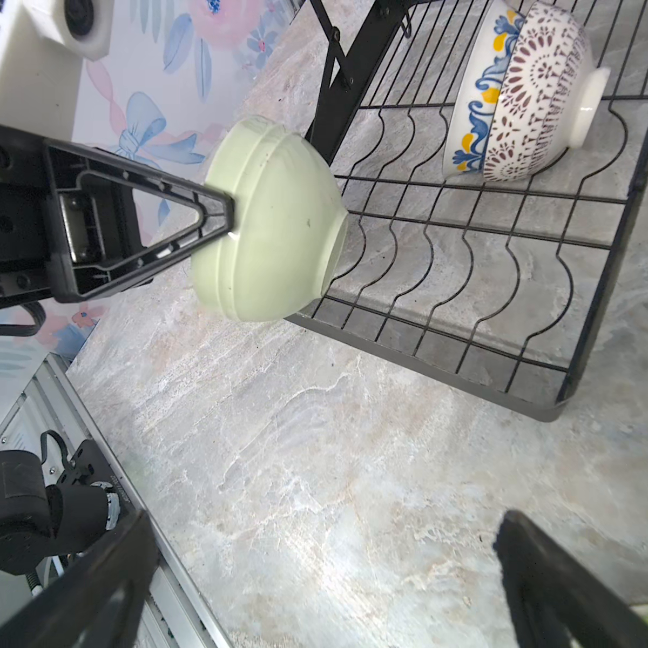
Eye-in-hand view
[request] If the camera pans steadily, which direction, right or left, makes the dish rack at 477,273 drop out of view soonest?
[reply] left
[request] To shove the patterned bowl at 552,88 toward the middle of the image, which side of it do you press on, right or left?
[reply] right
[request] If the robot shifts sideways to the camera's left, does it go toward or away from the patterned bowl at 552,88?
[reply] away from
